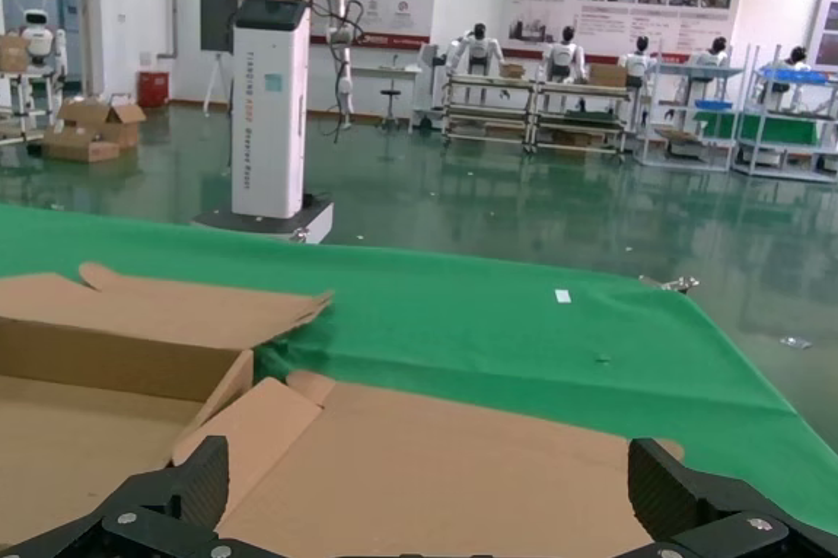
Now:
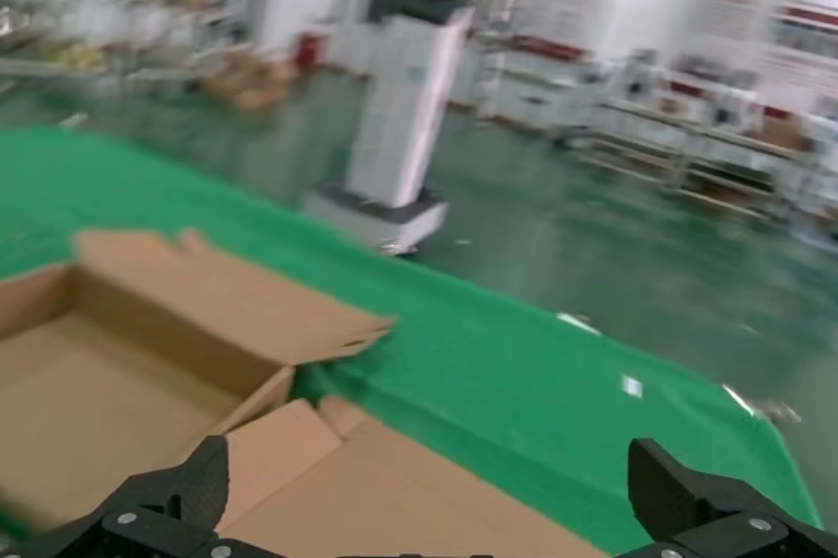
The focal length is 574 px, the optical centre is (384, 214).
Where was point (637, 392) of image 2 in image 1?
[567, 299]
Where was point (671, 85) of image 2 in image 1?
[505, 52]
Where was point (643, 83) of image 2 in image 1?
[483, 56]
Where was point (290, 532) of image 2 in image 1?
[303, 496]
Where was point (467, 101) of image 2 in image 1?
[325, 106]
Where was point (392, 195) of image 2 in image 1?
[281, 207]
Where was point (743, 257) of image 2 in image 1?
[606, 190]
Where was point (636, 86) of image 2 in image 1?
[477, 60]
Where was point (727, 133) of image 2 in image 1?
[565, 84]
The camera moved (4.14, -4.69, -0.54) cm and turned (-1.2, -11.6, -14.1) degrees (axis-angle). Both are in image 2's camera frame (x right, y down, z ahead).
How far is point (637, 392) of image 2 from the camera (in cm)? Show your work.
Match in image 1: (567, 299)
Lens distortion: small
Without the rotation = (567, 299) rotated by (1.2, 11.6, 14.1) degrees = (675, 354)
Disparity in x = 675 - 637 = 38 px
Pixels from centre = 675 - 384 = 291 px
Depth = (focal length * move right - pixels from centre * move ahead) / disparity = (574 * 4.14 - 291 * (-0.54)) / 38 = (2376.36 - (-157.14)) / 38 = 2533.5 / 38 = 66.7 cm
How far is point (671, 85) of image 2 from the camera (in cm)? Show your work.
Match in image 1: (505, 52)
Lens distortion: small
Without the rotation = (505, 52) rotated by (1.2, 11.6, 14.1) degrees = (675, 79)
Disparity in y = 79 - 85 = -6 px, too small to triangulate
Depth ≈ 557.4 cm
